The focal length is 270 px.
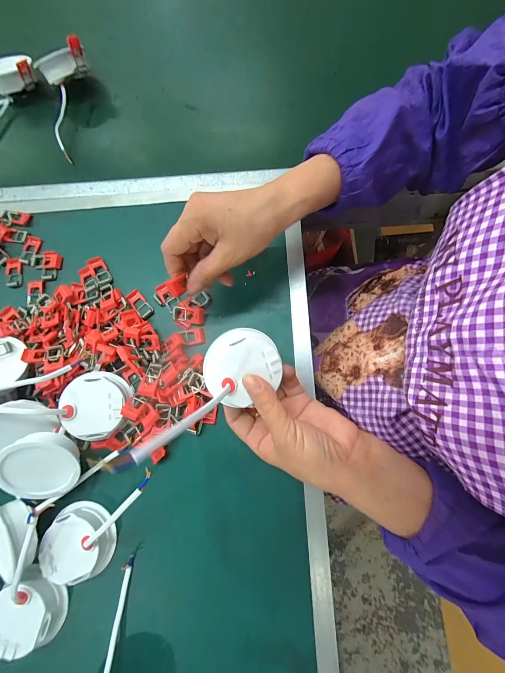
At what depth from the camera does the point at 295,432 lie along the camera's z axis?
213 mm

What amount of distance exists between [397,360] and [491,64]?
240mm

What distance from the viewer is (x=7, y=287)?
1.122 ft

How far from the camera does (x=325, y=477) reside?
210 mm

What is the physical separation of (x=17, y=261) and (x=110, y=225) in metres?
0.123

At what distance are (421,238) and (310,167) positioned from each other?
1.671 feet

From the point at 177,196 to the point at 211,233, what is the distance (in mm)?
169

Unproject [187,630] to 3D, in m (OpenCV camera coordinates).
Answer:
(-0.065, 0.293, 0.273)

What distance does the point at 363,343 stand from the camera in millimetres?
324

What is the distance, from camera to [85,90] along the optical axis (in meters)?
0.422

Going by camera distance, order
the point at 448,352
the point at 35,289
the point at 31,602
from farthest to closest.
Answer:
the point at 35,289
the point at 31,602
the point at 448,352

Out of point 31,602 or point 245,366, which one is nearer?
point 245,366

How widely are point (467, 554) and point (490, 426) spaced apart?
10.8cm

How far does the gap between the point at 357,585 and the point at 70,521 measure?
41.49 inches

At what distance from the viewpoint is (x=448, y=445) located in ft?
0.637

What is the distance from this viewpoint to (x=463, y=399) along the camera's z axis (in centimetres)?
19.3

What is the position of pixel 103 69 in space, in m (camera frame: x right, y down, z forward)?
(-0.805, -1.440, 1.479)

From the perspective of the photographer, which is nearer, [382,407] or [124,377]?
[382,407]

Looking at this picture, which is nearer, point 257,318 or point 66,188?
point 257,318

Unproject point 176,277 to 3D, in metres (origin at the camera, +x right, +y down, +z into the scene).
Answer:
(-0.071, -0.056, 0.259)

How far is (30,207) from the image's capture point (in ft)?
1.194

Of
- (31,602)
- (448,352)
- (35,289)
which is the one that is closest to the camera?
(448,352)

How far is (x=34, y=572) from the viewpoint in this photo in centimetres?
27.7
